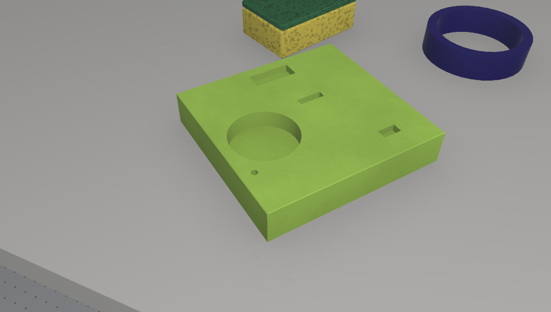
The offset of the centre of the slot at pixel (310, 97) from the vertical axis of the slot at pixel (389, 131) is 6.6 cm.
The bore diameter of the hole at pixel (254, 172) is 0.5 cm.
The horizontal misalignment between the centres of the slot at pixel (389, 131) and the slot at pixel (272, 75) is 10.7 cm.
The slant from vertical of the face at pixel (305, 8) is 90°.
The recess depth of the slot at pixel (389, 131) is 0.5 cm.
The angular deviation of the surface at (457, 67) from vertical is 0°.
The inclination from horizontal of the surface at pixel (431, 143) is 89°.
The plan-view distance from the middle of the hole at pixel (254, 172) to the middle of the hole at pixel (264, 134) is 3.7 cm.
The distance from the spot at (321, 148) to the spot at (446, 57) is 18.3 cm.
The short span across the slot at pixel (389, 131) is 0.8 cm.
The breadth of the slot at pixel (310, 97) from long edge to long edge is 0.6 cm.
